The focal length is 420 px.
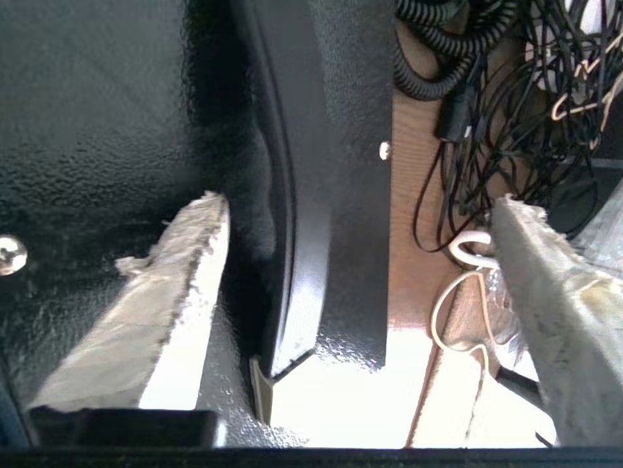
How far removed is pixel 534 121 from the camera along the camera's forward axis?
552 mm

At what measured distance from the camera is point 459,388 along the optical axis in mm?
653

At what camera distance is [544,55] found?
0.496m

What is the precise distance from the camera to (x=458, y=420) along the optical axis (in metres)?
0.694

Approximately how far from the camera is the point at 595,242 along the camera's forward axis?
481 millimetres

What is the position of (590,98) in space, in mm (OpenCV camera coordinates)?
(373, -181, 538)

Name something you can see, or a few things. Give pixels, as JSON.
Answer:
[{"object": "textured black case", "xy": [71, 117]}, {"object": "smooth black bar handle", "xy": [298, 214]}]

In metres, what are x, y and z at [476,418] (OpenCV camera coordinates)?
(0.293, 0.325, 0.721)

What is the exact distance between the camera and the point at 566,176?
1.970 feet

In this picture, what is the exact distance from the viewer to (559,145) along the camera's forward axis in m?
0.580

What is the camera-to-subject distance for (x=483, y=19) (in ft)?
1.365
